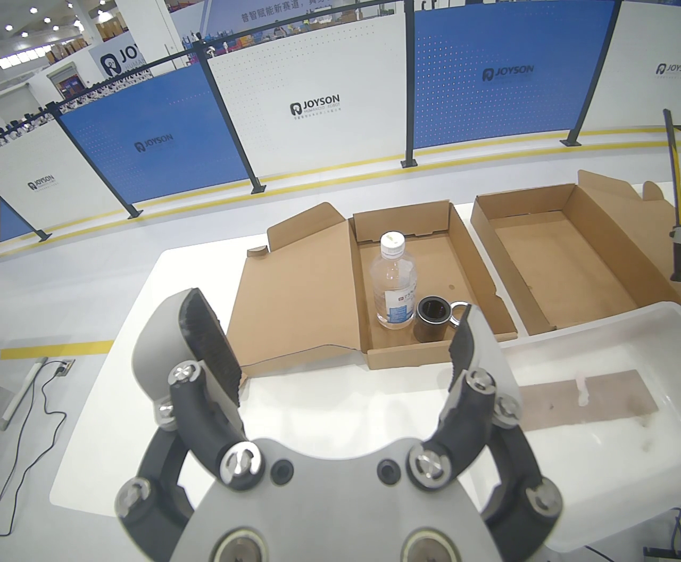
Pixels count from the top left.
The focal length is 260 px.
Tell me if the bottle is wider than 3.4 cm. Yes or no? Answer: Yes.
